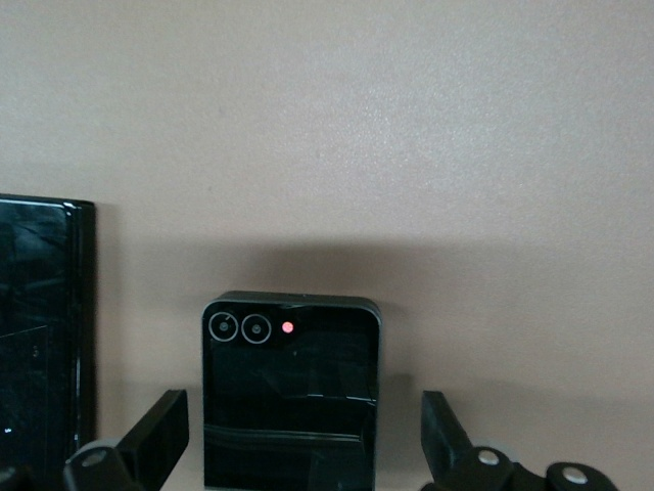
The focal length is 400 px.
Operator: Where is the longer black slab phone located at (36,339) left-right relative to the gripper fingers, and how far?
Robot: That's 0.12 meters to the left.
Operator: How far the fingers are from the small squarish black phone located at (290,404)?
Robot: 0.01 meters.
